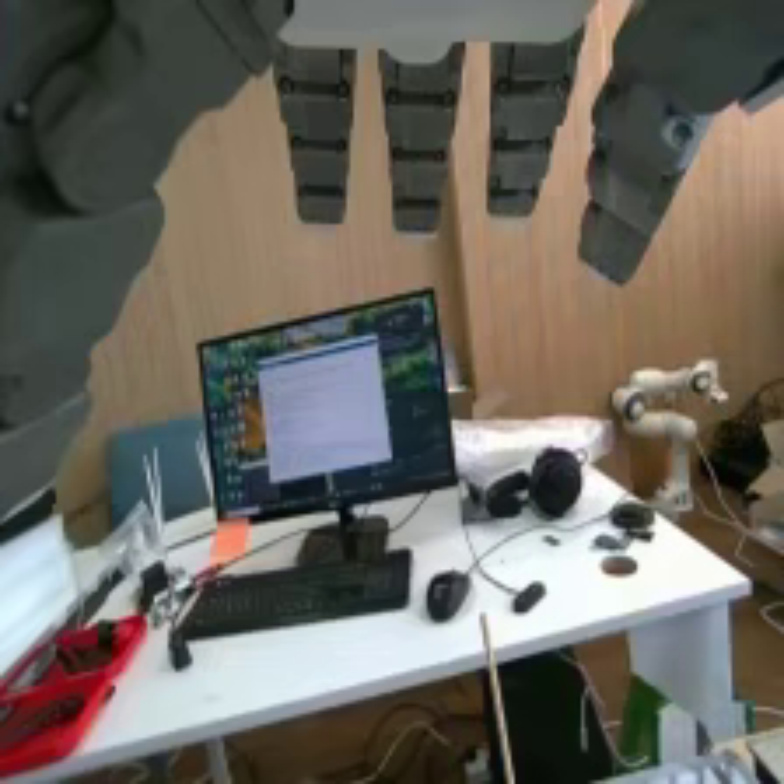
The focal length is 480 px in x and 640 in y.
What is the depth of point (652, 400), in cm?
276.9
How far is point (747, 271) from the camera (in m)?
2.804
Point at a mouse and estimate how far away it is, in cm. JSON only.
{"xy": [449, 596], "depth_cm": 79.1}
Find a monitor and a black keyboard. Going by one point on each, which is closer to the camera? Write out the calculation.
Monitor: at (327, 411), depth ~ 106.0 cm
Black keyboard: at (299, 596), depth ~ 90.9 cm
Depths: 90.9 < 106.0
Answer: black keyboard
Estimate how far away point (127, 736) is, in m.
0.691
